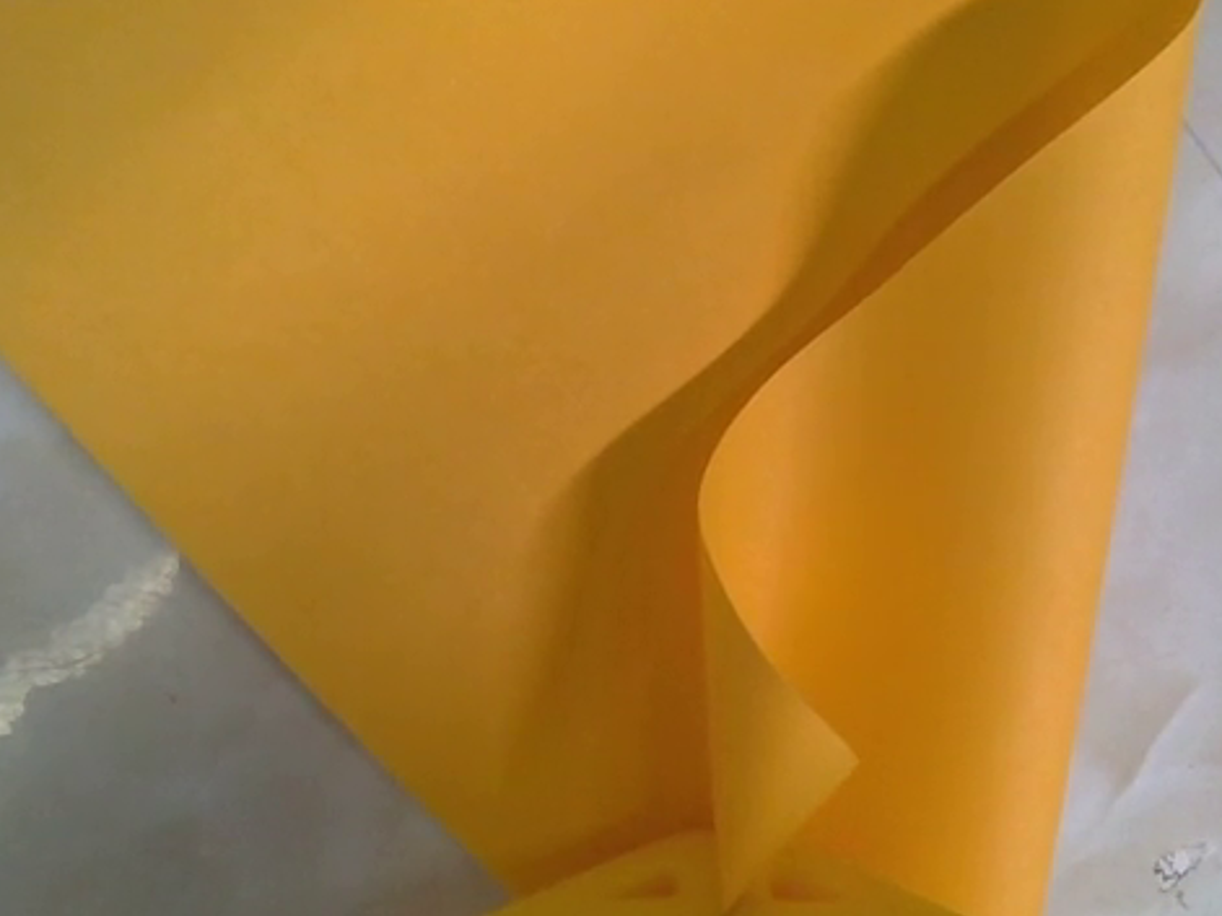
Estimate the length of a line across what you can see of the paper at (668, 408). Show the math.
Actual span ≈ 9.0 cm
Endpoints: (53, 408), (1127, 408)
Apparent span = 1127 − 53 = 1074 px
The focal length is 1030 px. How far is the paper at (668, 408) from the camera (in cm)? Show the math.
Depth = focal length × actual span ÷ apparent span = 1030 × 9.0 ÷ 1074 = 8.6 cm
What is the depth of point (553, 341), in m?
0.08
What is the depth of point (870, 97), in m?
0.09
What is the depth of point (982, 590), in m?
0.09
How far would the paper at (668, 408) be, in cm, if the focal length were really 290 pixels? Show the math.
Depth = focal length × actual span ÷ apparent span = 290 × 9.0 ÷ 1074 = 2.4 cm
